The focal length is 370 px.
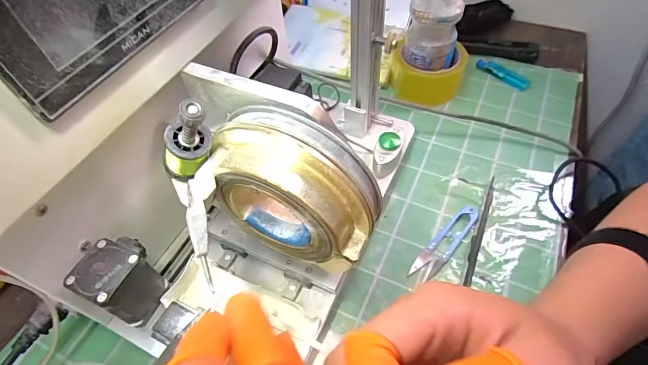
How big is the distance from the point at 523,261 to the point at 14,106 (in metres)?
0.42

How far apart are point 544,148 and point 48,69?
0.48 metres

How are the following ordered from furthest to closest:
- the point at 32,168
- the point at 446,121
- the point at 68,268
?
1. the point at 446,121
2. the point at 68,268
3. the point at 32,168

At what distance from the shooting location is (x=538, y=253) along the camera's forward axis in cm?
37.4

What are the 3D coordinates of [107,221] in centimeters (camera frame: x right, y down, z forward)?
(-17.4, 3.1, 29.9)

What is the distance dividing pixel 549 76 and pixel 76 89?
0.57 meters

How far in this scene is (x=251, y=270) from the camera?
36.1 centimetres

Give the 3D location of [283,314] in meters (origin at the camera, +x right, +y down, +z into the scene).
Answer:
(-0.035, 0.115, 0.324)

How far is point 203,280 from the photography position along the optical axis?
13.33 inches

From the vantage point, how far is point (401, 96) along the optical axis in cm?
50.9

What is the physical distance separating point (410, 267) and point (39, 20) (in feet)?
1.10

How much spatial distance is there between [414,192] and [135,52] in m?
0.31

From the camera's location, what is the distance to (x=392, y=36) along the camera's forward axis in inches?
13.39

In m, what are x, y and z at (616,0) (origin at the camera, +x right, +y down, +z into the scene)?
(0.419, -0.260, 0.531)

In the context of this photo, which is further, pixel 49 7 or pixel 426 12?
pixel 426 12

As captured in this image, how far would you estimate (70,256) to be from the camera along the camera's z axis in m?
0.28

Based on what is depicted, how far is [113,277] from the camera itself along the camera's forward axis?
26.2 centimetres

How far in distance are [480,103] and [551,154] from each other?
11.1 centimetres

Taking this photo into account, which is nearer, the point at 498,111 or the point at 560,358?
the point at 560,358

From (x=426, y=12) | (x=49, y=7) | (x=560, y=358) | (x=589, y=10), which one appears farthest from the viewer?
(x=589, y=10)

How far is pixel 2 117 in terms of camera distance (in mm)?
174

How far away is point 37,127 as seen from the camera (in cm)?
19.0

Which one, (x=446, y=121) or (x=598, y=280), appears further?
(x=446, y=121)
